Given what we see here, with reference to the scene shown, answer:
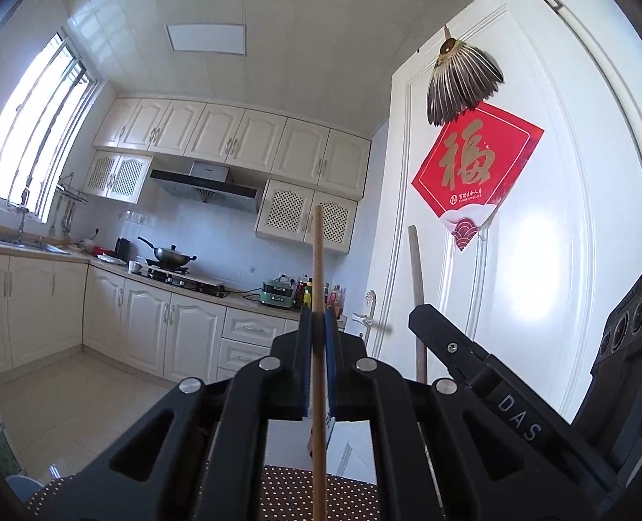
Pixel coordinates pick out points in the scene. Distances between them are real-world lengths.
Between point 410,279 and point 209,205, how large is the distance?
1897 millimetres

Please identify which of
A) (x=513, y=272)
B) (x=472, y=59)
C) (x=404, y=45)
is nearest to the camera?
(x=513, y=272)

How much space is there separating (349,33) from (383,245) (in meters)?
1.190

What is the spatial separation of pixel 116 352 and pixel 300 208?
1813mm

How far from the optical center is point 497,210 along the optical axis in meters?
0.407

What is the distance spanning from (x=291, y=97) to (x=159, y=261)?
157.0 centimetres

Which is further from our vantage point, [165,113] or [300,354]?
[165,113]

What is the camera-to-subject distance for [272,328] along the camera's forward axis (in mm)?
1613

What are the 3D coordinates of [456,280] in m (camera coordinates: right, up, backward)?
(0.277, -0.043, -0.480)

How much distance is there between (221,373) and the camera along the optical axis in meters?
1.522

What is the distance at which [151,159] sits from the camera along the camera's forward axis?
1.671 meters

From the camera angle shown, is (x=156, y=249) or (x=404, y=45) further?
(x=156, y=249)

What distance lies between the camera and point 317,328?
11.7 centimetres

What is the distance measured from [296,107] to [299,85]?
25.6 cm

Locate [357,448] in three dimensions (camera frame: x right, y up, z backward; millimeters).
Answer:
(109, -567, -617)

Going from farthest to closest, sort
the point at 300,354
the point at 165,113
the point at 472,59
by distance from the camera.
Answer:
the point at 165,113 → the point at 472,59 → the point at 300,354

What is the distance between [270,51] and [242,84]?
42.7 centimetres

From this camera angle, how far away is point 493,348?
0.358 m

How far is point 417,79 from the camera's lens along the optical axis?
2.363 feet

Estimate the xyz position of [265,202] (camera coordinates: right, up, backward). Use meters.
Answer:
(-0.417, 0.434, -1.884)

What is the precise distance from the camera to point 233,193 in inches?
66.55

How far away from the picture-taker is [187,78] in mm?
1423

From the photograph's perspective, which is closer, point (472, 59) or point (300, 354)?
point (300, 354)
